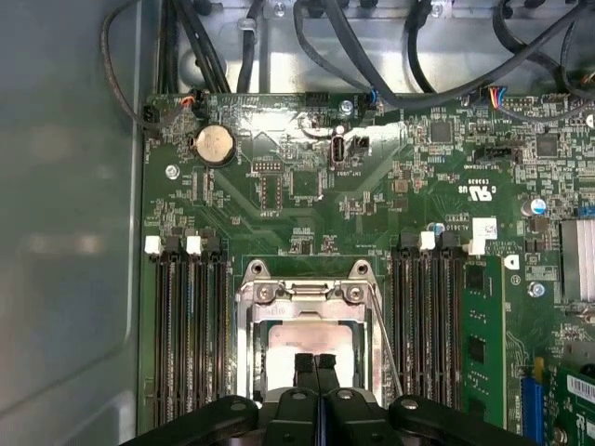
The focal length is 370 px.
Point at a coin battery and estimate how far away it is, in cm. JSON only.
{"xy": [215, 143], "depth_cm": 19.5}
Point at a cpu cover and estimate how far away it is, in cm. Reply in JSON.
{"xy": [253, 325], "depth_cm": 19.0}
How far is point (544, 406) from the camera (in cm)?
17.9
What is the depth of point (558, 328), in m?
0.193
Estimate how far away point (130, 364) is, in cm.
18.9
